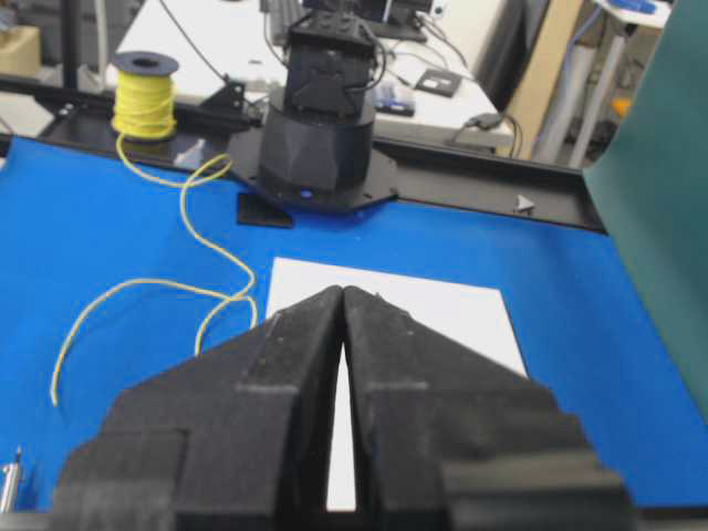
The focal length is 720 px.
**Question:** Could you estimate how far the yellow spool at pixel (x=145, y=96) is from the camera? Measure in centimetres.
**Answer:** 81.1 centimetres

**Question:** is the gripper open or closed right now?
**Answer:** closed

**Question:** I need to know which of the point at (x=204, y=300) and the point at (x=306, y=216) is farther from the camera.
**Answer:** the point at (x=306, y=216)

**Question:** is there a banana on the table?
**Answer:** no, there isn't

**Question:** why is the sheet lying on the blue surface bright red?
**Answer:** the sheet on the blue surface is actually white, not red.

**Question:** Give me the range from the camera to the point at (x=409, y=205). Measure in centimetres.
**Answer:** 83.8 centimetres

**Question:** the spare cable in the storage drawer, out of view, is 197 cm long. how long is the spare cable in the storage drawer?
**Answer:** 197 cm

**Question:** Can you tell if the point at (x=85, y=103) is more than 200 centimetres away from the camera? Answer yes or no.
**Answer:** no

